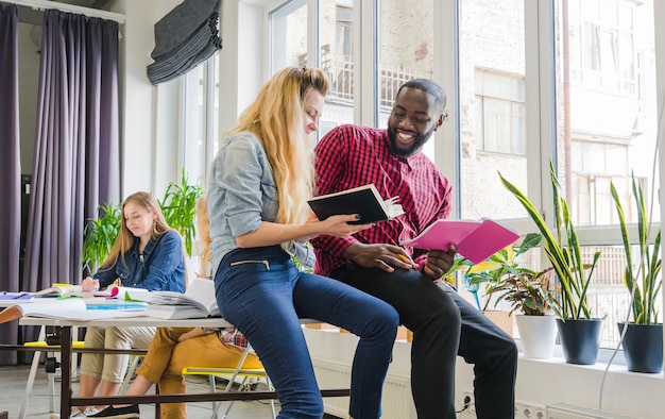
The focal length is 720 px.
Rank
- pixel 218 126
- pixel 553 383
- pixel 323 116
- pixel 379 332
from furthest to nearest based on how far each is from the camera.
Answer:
pixel 218 126, pixel 323 116, pixel 553 383, pixel 379 332

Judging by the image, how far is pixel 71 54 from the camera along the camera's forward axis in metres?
5.59

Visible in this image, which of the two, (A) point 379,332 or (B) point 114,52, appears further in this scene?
(B) point 114,52

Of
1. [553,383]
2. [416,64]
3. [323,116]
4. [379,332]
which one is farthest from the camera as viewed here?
[323,116]

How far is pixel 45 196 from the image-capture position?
5.39m

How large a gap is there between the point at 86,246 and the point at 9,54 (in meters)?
1.58

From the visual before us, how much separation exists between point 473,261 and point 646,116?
917 mm

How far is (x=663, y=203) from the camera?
211 cm

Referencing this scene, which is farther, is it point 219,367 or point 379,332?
point 219,367

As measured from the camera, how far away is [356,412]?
1.82 meters

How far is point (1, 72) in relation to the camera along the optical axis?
5.44 m

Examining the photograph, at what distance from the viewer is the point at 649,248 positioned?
93.6 inches

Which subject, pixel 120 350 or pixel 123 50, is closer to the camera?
pixel 120 350

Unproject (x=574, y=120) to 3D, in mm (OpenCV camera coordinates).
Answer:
(904, -332, 2693)

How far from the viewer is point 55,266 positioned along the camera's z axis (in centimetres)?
540

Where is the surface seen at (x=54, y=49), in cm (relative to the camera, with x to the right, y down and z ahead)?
(-213, -123, 554)

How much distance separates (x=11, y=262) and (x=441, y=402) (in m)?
4.40

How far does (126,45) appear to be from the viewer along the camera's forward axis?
5852 mm

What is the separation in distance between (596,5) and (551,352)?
1.27 m

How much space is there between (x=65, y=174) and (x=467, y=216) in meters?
3.45

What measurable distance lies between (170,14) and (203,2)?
0.60 meters

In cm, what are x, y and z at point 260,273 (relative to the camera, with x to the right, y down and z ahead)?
(-18, 16, 183)

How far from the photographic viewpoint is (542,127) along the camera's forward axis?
2754 millimetres
